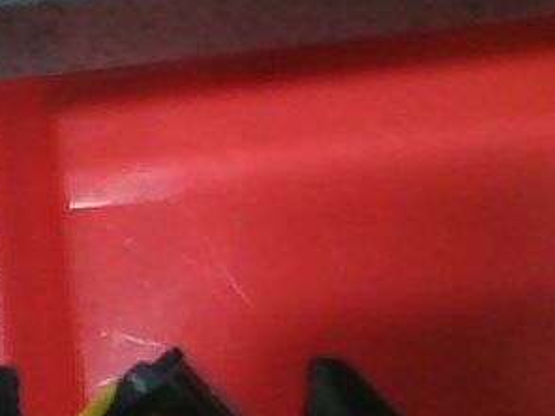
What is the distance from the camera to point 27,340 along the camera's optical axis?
203mm

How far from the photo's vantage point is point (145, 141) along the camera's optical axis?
232 mm

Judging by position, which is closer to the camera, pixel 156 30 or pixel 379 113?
pixel 156 30

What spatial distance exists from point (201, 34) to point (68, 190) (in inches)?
3.01

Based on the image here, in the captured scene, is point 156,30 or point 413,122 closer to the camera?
point 156,30

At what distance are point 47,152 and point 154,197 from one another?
0.095ft

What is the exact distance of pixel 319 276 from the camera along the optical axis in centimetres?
23.0

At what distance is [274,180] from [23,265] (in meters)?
0.066

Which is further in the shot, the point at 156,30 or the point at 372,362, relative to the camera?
the point at 372,362

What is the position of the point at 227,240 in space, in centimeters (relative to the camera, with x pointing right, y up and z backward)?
(-1.2, -0.8, -23.0)

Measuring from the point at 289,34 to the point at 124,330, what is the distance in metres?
0.089

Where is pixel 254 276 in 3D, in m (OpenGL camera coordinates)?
(-0.006, -0.017, -0.229)

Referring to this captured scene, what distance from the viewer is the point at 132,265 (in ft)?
0.744

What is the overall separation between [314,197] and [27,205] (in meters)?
0.071

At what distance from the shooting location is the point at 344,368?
11.5cm

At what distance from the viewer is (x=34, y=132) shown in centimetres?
22.0

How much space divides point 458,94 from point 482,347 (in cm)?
6.2

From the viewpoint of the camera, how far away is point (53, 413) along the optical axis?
0.208 meters

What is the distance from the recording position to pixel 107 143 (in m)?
0.231

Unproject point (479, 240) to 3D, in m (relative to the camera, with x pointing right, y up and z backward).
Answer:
(0.048, -0.008, -0.233)

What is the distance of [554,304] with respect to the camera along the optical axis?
0.232 metres
